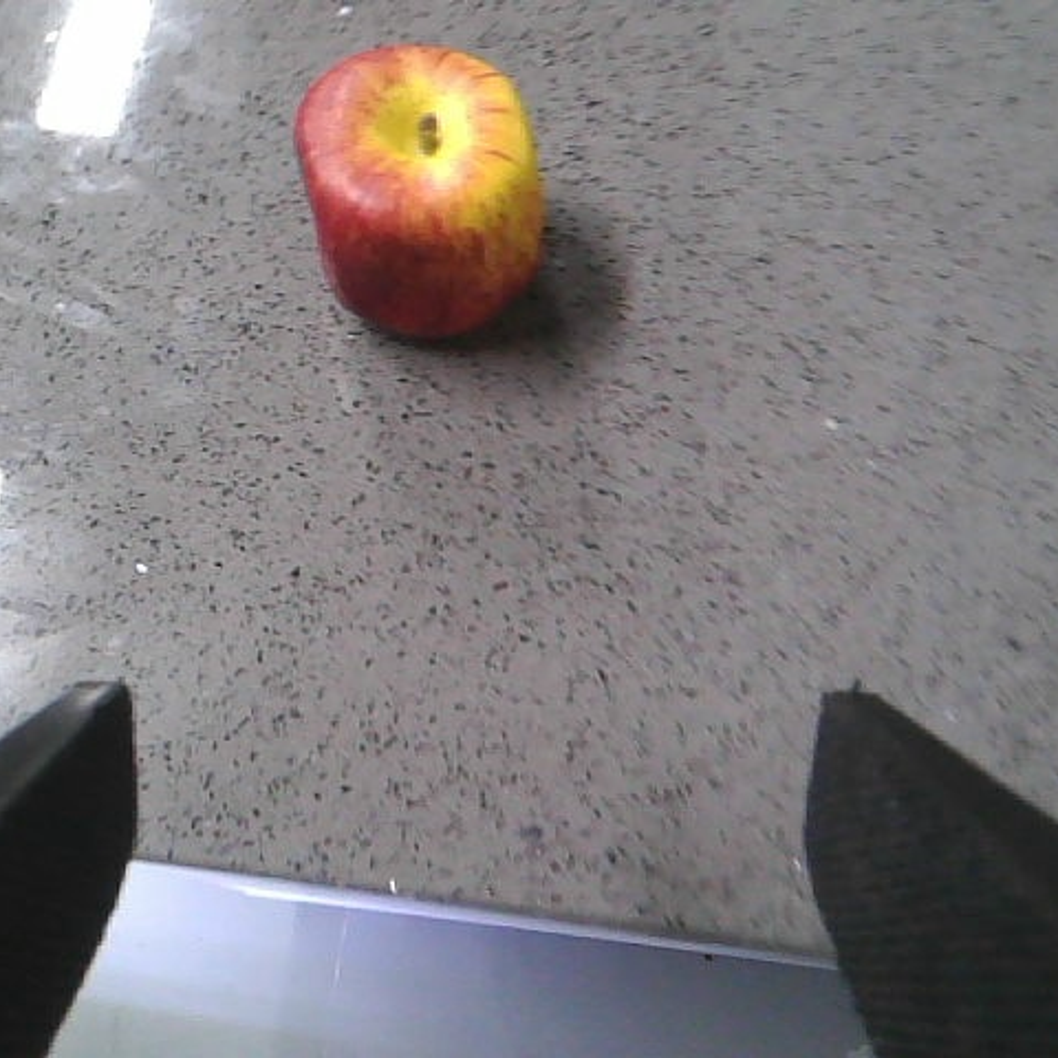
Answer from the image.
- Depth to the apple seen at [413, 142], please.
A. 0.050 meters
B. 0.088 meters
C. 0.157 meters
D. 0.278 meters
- D.
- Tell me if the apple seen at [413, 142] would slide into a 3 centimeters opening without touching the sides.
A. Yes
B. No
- B.
